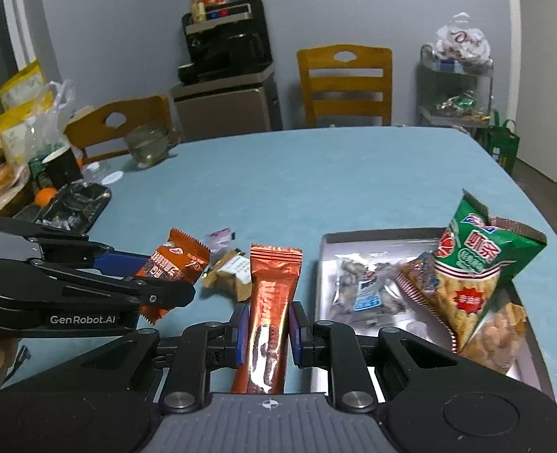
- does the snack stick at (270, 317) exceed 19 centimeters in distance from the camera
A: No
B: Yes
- A: No
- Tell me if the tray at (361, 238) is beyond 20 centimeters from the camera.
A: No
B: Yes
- B: Yes
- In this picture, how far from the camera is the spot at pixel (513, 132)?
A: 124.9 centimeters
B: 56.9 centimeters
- A: 124.9 centimeters
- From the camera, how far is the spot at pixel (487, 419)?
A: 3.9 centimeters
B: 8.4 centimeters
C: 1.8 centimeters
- A: 3.9 centimeters
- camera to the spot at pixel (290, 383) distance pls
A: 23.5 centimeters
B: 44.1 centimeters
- A: 23.5 centimeters
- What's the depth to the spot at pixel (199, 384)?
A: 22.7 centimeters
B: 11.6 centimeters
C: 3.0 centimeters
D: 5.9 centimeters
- D: 5.9 centimeters
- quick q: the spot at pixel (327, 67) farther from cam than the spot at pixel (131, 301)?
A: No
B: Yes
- B: Yes
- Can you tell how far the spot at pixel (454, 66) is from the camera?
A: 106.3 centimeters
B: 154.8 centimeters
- A: 106.3 centimeters
